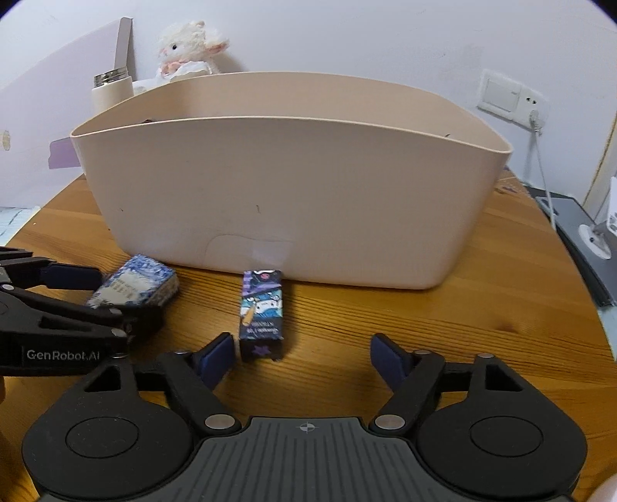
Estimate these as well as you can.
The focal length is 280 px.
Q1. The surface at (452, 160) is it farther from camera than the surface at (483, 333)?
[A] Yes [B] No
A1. [B] No

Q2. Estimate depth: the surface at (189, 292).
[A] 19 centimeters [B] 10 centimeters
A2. [A] 19 centimeters

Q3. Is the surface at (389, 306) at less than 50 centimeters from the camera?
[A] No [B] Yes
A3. [B] Yes

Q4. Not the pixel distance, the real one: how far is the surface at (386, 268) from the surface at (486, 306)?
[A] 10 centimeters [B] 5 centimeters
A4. [A] 10 centimeters

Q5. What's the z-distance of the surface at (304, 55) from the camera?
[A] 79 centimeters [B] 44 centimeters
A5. [B] 44 centimeters

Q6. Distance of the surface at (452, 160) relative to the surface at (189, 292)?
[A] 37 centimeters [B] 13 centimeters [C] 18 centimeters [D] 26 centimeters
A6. [C] 18 centimeters

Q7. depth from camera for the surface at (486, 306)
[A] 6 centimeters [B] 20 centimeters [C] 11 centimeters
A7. [B] 20 centimeters

